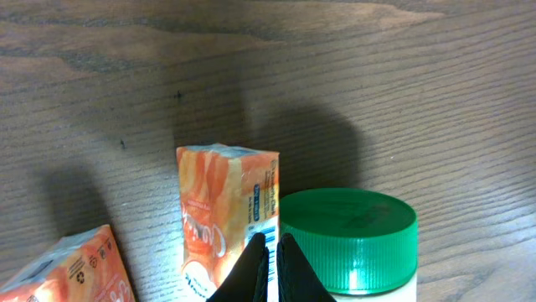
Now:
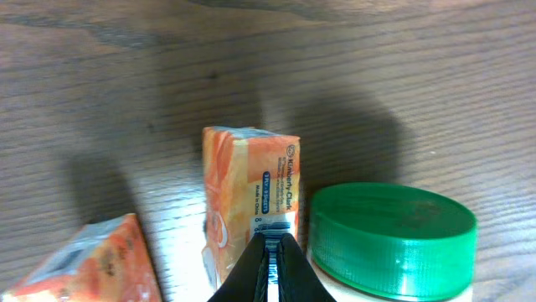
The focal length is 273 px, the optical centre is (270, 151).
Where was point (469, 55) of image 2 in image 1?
[419, 67]
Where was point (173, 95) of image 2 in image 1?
[142, 113]
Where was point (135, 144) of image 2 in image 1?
[107, 160]
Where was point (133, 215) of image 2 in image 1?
[107, 226]
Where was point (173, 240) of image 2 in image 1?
[147, 249]
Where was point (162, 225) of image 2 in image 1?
[135, 235]
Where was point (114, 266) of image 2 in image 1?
[84, 274]
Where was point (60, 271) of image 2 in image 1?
[30, 280]
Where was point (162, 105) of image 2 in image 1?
[132, 123]
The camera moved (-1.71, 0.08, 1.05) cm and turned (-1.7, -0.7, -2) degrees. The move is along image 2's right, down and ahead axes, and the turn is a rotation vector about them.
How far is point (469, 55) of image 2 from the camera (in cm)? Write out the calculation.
In image 1: (419, 67)
Lens distortion: small
Without the rotation = (419, 67) rotated by (1.7, 0.7, 2) degrees = (428, 63)
Parallax in x = 428 - 469 = -41 px
Pixels from centre = 428 - 270 = 158 px
Depth = (focal length * move right - pixels from centre * move ahead) / parallax = (273 * (-1.71) - 158 * 1.05) / (-41) = (-466.83 - 165.9) / (-41) = -632.73 / (-41) = 15.4 cm
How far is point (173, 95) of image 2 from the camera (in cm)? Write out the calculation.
In image 1: (142, 113)
Lens distortion: small
Without the rotation = (142, 113) rotated by (1.7, 0.7, 2) degrees = (147, 101)
Parallax in x = 147 - 173 = -26 px
Pixels from centre = 147 - 270 = -123 px
Depth = (focal length * move right - pixels from centre * move ahead) / parallax = (273 * (-1.71) - (-123) * 1.05) / (-26) = (-466.83 - (-129.15)) / (-26) = -337.68 / (-26) = 13.0 cm
